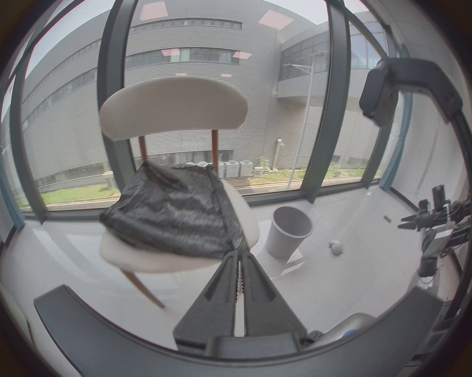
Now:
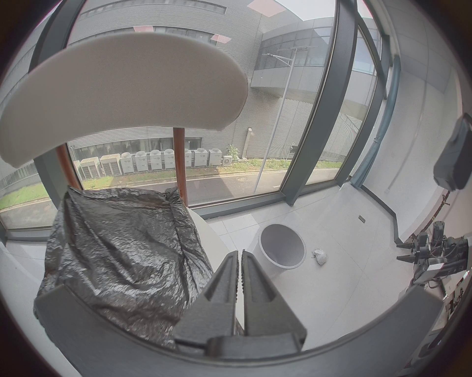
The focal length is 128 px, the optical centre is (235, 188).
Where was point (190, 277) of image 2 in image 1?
[215, 198]
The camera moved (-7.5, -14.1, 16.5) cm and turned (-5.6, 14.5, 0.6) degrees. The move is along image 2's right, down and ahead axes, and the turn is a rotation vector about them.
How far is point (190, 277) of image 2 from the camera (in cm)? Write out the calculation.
Match in image 1: (215, 198)
Lens distortion: too large to triangulate
Depth ≈ 16.7 cm
